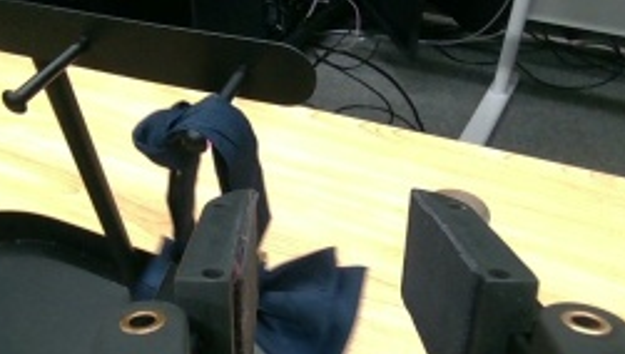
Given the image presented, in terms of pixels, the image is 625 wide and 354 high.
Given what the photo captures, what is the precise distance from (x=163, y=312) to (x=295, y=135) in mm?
401

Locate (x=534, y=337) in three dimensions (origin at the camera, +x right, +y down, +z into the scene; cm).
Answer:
(2.8, 2.0, 6.8)

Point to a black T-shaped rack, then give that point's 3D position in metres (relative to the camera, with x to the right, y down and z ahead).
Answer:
(61, 33), at (-0.096, -0.055, 0.207)

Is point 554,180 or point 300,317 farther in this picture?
point 554,180

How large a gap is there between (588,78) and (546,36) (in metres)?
0.235

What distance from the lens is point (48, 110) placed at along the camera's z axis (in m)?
0.511

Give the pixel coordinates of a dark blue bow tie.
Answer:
(302, 297)

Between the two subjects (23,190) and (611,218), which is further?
(23,190)

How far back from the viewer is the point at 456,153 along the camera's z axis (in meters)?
0.442

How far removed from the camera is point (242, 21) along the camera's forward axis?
157.6cm

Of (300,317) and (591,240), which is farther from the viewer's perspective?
(591,240)

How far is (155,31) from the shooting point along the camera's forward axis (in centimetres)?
19.0

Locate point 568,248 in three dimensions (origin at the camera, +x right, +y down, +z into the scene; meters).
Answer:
(0.169, 0.047, 0.361)

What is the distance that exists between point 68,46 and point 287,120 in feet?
0.932

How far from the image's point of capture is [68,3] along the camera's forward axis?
1.413 m

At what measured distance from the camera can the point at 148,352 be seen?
2.40 inches

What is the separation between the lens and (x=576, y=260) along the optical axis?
13.86 inches

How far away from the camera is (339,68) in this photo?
5.909 ft

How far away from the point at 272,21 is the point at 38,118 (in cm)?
128.0
